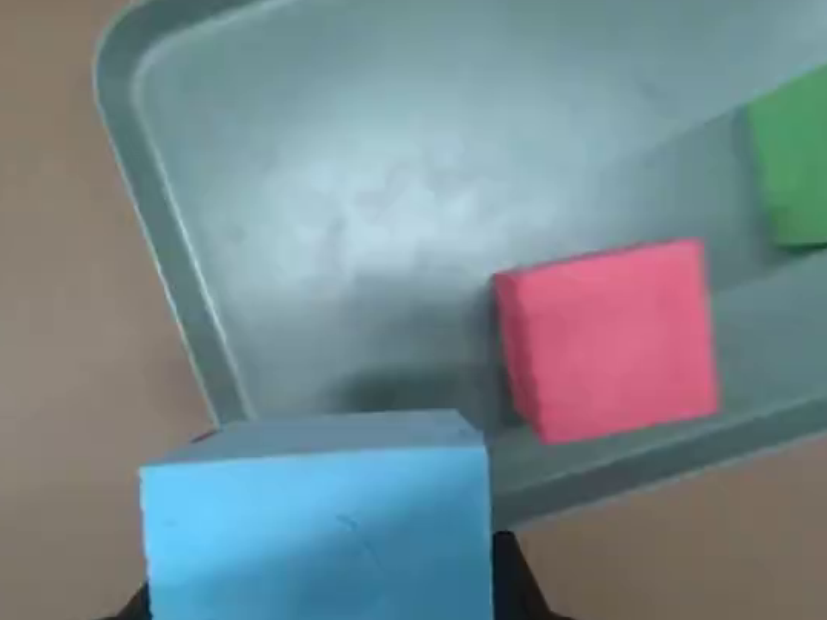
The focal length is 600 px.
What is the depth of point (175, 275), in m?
0.249
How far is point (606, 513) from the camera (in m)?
0.271
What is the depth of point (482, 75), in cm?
24.3
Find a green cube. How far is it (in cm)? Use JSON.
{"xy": [818, 161], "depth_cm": 20.9}
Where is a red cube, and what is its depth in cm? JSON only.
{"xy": [609, 339], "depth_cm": 19.5}
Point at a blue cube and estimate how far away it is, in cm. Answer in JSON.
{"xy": [316, 550], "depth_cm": 10.3}
